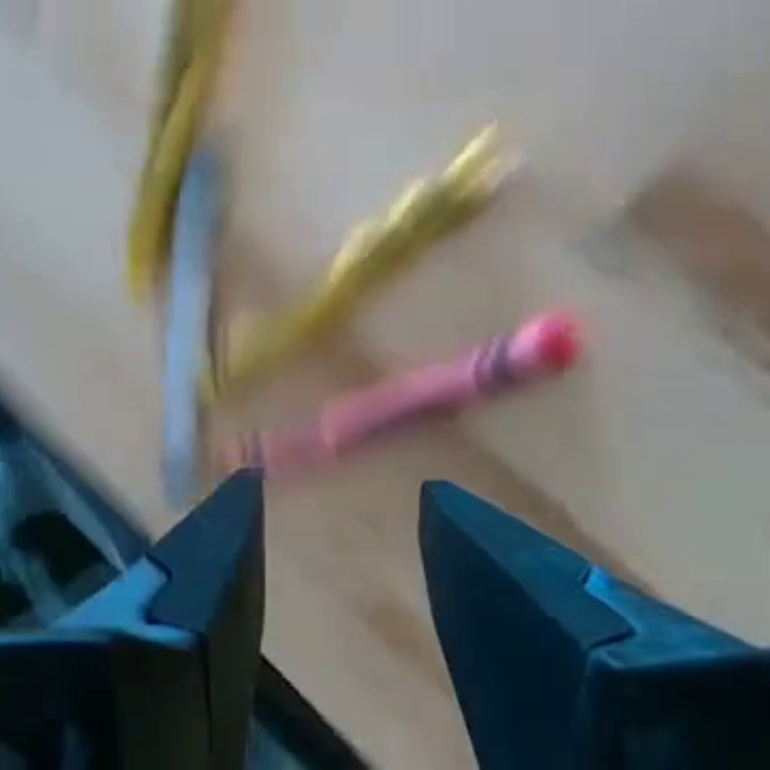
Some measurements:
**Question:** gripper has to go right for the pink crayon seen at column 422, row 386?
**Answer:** Yes

